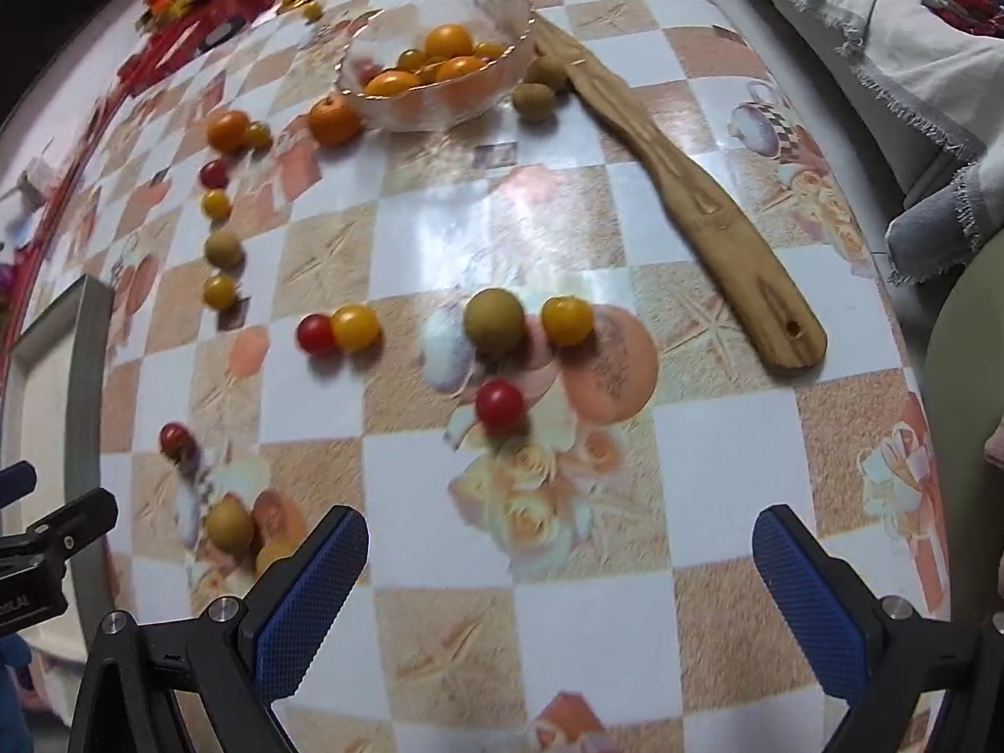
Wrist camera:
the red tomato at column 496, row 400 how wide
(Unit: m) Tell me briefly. 0.019 meters, roughly.
